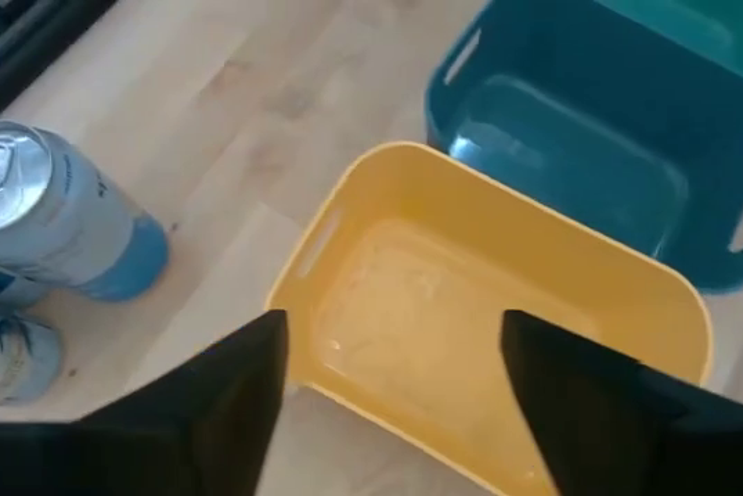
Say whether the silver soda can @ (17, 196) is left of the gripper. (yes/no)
Yes.
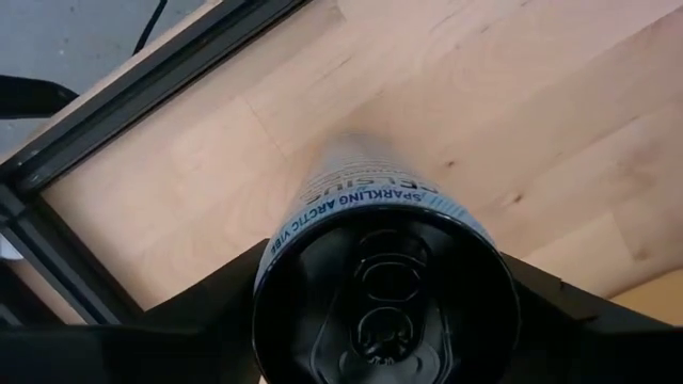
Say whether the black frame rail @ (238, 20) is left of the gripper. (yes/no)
Yes.
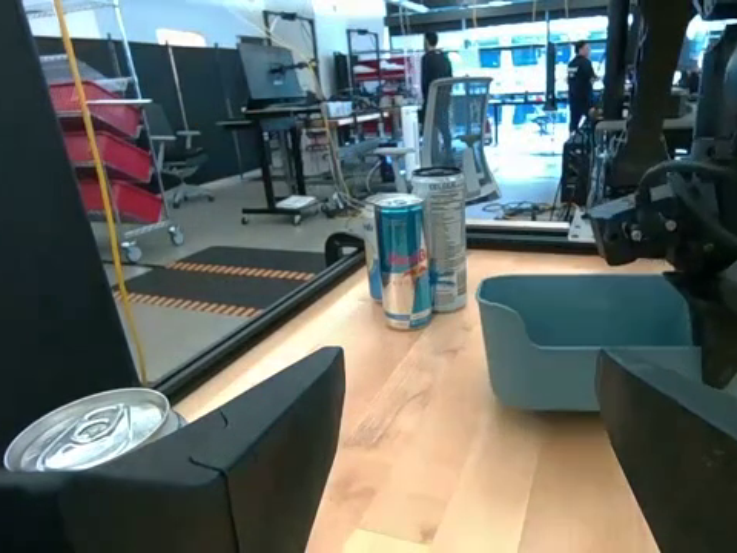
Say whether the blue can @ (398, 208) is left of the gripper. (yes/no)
Yes.
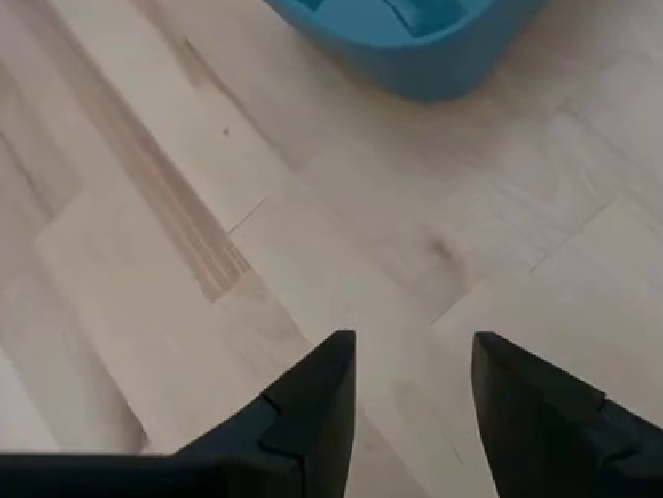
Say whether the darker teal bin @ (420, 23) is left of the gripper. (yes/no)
No.
